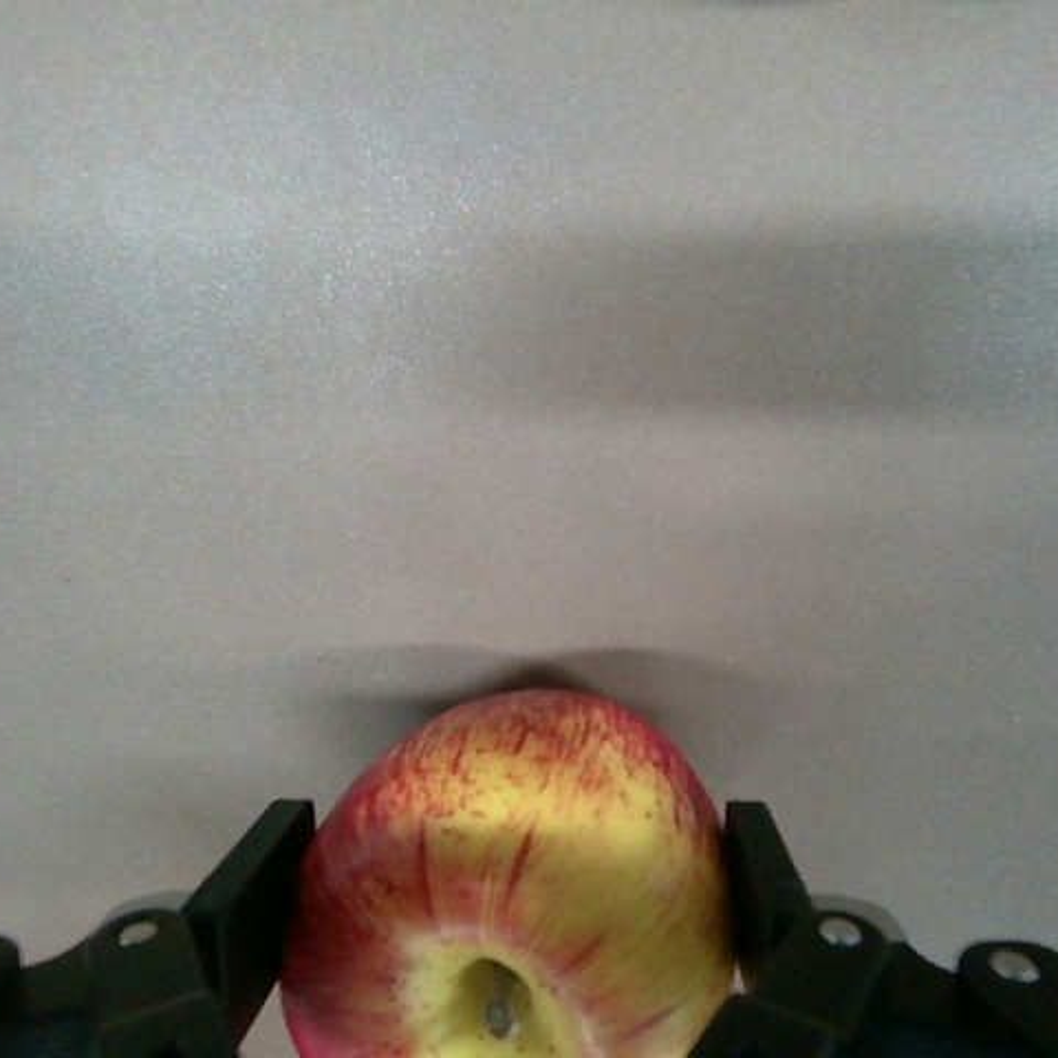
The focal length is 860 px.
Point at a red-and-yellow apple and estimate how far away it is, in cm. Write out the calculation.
Pixel: (512, 882)
Endpoints: (303, 873), (724, 873)
Size in the image = 724 − 303 = 421 px
Physical size ≈ 6.5 cm
Distance from the camera = focal length × physical size / size in the image = 860 × 6.5 / 421 = 13.3 cm
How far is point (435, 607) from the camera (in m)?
0.17
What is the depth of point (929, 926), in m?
0.18
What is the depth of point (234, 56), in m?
0.14
